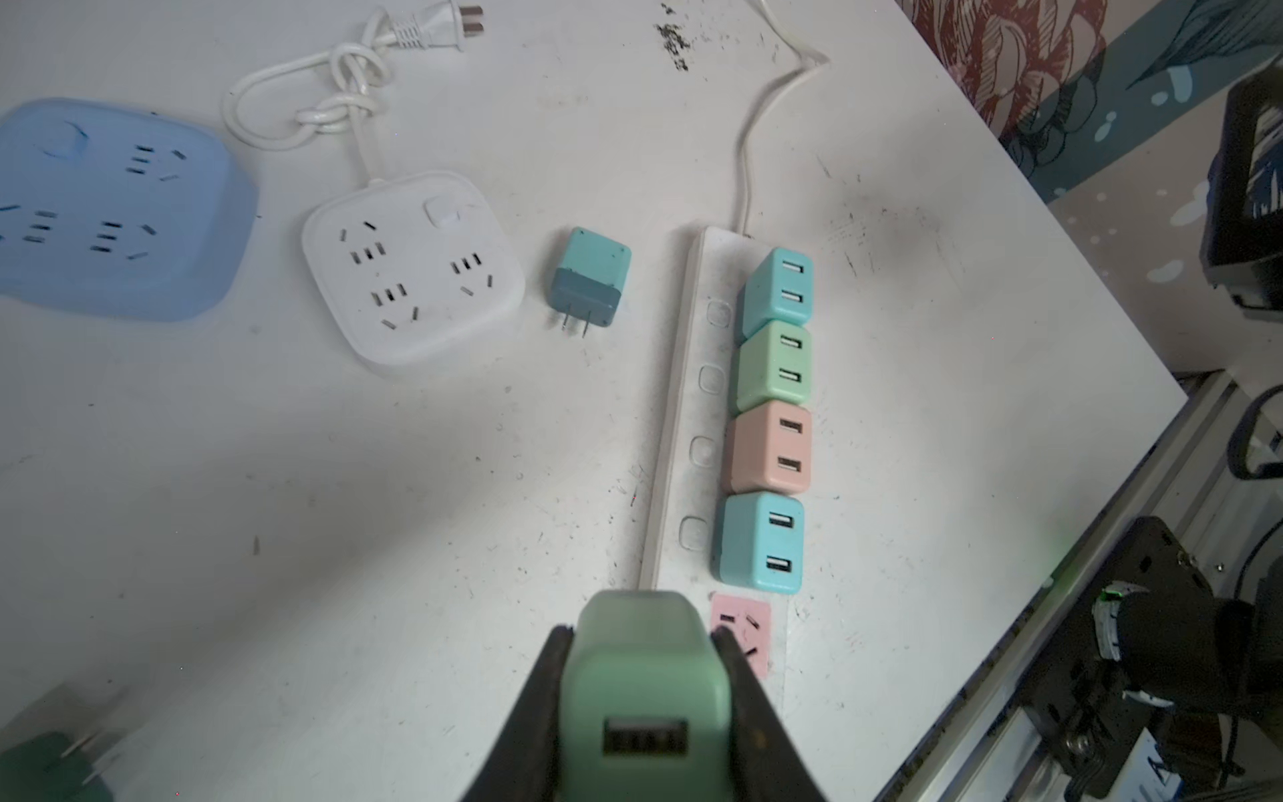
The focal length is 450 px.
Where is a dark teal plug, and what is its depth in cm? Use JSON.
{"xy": [590, 274], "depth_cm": 27.1}
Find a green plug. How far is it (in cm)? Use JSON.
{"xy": [643, 714], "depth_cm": 6.6}
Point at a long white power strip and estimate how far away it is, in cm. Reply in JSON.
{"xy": [724, 257], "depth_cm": 29.4}
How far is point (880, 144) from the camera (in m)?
0.408
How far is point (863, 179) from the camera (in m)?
0.390
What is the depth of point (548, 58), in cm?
34.2
